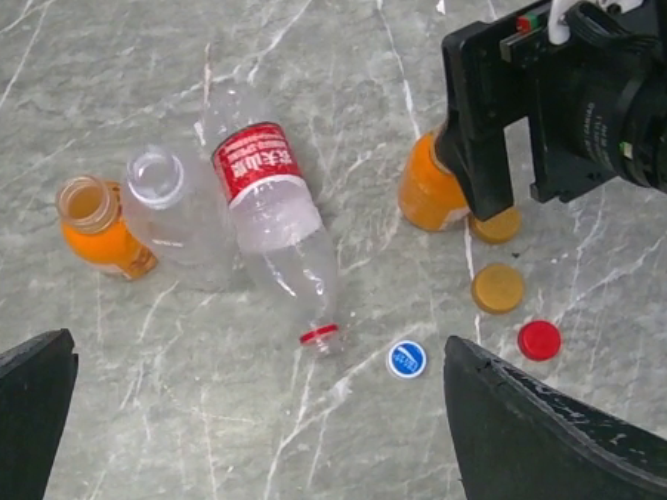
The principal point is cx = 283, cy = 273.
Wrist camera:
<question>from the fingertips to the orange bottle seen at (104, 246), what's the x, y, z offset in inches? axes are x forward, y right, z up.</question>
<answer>(12.7, -5.0, 1.5)</answer>
